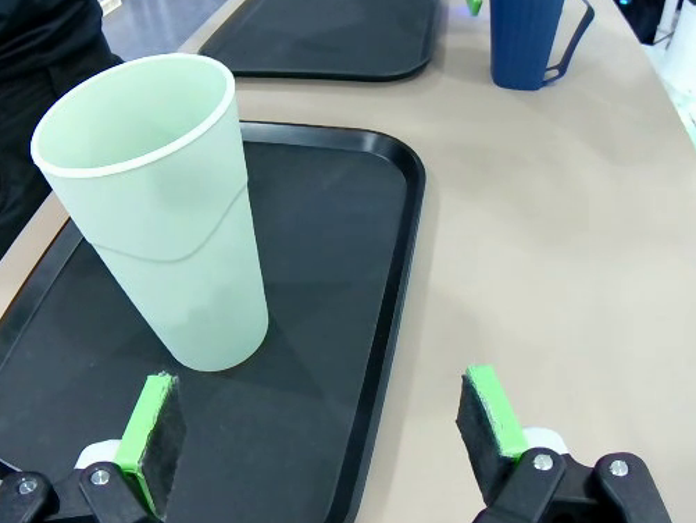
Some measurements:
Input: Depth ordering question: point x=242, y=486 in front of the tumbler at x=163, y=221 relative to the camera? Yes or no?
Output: no
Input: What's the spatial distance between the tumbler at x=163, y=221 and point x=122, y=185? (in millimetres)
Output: ~24 mm
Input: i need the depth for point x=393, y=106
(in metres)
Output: Somewhere near 0.456 m.
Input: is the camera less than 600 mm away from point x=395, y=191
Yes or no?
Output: yes
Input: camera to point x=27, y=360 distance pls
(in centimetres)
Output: 28.7 cm or so.
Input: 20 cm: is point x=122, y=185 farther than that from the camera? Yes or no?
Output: no
